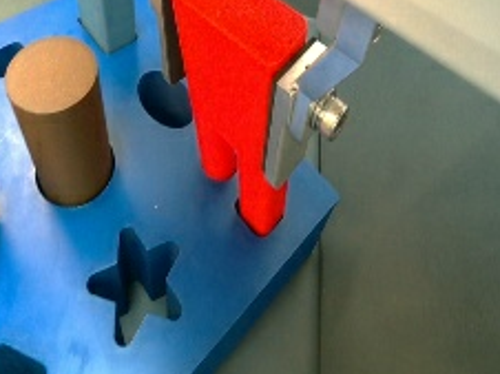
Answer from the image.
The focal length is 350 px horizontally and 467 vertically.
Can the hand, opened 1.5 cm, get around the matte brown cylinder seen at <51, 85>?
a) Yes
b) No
b
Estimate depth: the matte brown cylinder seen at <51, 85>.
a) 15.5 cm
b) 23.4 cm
a
